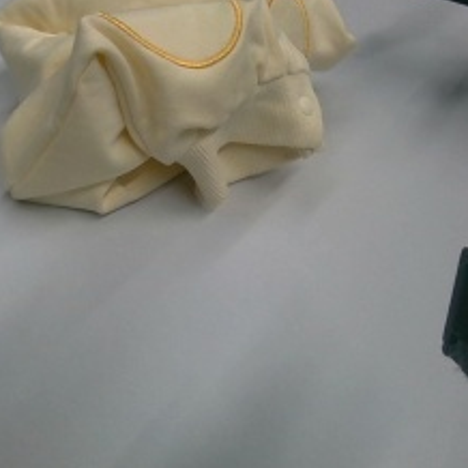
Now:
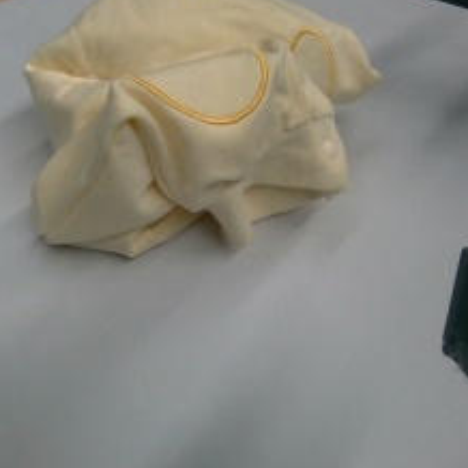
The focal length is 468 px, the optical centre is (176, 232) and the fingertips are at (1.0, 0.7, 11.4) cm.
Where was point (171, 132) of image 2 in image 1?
[142, 73]
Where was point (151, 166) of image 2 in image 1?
[121, 111]
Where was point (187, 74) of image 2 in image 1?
[159, 15]
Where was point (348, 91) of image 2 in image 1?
[324, 55]
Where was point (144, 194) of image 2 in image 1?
[115, 142]
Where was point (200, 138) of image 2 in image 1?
[173, 80]
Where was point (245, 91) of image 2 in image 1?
[219, 36]
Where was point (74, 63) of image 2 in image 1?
[43, 18]
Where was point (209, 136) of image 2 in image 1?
[181, 79]
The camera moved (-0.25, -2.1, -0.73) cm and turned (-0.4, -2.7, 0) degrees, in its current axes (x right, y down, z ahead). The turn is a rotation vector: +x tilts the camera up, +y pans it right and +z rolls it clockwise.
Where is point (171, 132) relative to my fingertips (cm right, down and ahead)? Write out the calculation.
Same point in image 1: (142, 73)
Lens distortion: small
Corrected for the turn = (142, 73) rotated by (0.4, 2.7, 0) degrees = (164, 70)
Disparity in y = 70 − 132 = -62 px
Pixels from centre = 70 − 232 = -162 px
Depth = (focal length × move down − pixels from centre × move ahead) / disparity = (468 × (-2.1) − (-162) × (-0.73)) / (-62) = (-982.8 − 118.26) / (-62) = -1101.06 / (-62) = 17.8 cm
Right of the camera = (x − centre x) × depth / focal length = (171 − 176) × 17.8 / 468 = -0.2 cm
Down from the camera = (y − centre y) × depth / focal length = (132 − 232) × 17.8 / 468 = -3.8 cm
Offset = (right, down, depth) − fingertips = (-0.2, -3.8, 17.8) − (1.0, 0.7, 11.4) = (-1.2, -4.5, 6.4) cm
Is that point where the fingertips would close? no
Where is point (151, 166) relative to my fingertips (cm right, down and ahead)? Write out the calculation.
Same point in image 1: (121, 111)
Lens distortion: small
Corrected for the turn = (121, 111) rotated by (0.4, 2.7, 0) degrees = (143, 108)
Disparity in y = 108 − 166 = -58 px
Pixels from centre = 108 − 232 = -124 px
Depth = (focal length × move down − pixels from centre × move ahead) / disparity = (468 × (-2.1) − (-124) × (-0.73)) / (-58) = (-982.8 − 90.52) / (-58) = -1073.32 / (-58) = 18.5 cm
Right of the camera = (x − centre x) × depth / focal length = (151 − 176) × 18.5 / 468 = -1.0 cm
Down from the camera = (y − centre y) × depth / focal length = (166 − 232) × 18.5 / 468 = -2.6 cm
Offset = (right, down, depth) − fingertips = (-1.0, -2.6, 18.5) − (1.0, 0.7, 11.4) = (-2.0, -3.3, 7.1) cm
Is that point where the fingertips would close? no
